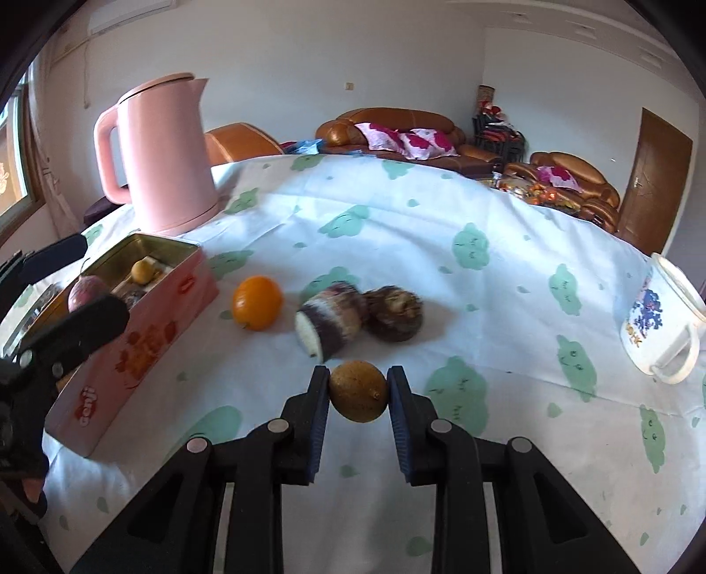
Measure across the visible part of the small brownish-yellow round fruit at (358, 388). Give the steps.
Physical size ~ 2.6 cm
Edges: (358, 360), (358, 422)
Size in pixels = 422 - 360 = 62 px
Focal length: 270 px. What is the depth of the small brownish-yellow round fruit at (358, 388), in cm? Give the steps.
Distance from the camera = focal length * physical size / size in pixels = 270 * 2.6 / 62 = 11.3 cm
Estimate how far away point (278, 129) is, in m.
2.08
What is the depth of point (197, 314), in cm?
19.8
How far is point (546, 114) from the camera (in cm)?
239.3
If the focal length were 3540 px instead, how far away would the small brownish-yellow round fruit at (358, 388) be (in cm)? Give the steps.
Distance from the camera = focal length * physical size / size in pixels = 3540 * 2.6 / 62 = 148.5 cm
